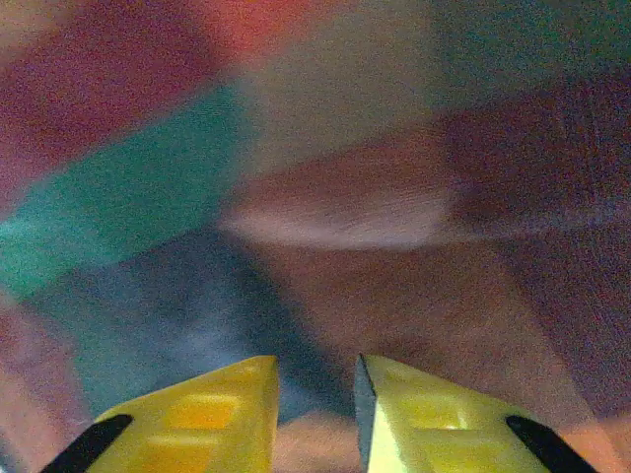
Comparing the spot at pixel x=332, y=141 with the spot at pixel x=272, y=328, the object at greater depth is the spot at pixel x=272, y=328.
The spot at pixel x=252, y=136 is at a depth of 10 cm.
The distance between the lens and the spot at pixel x=301, y=56 is 9 cm.
